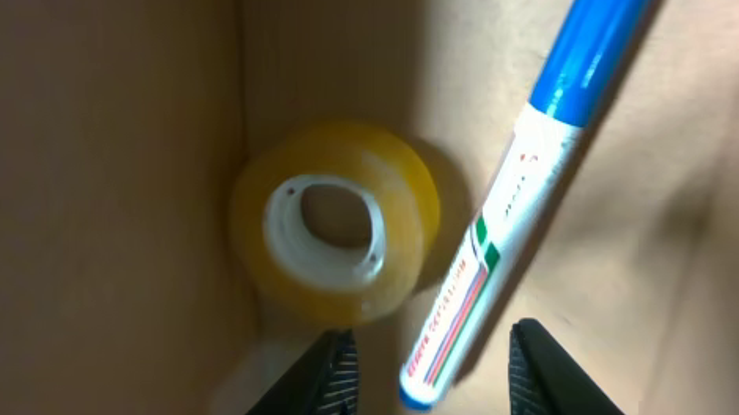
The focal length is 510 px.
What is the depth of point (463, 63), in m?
0.132
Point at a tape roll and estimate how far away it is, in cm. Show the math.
Pixel: (345, 285)
Edge pixels: (242, 171), (422, 261)
Span in pixels = sqrt((422 - 242)^2 + (261 - 171)^2) = 201 px
Physical span ≈ 5.7 cm
Depth = focal length * physical span / span in pixels = 510 * 5.7 / 201 = 14.5 cm
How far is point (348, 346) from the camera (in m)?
0.084
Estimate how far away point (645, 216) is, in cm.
13.9
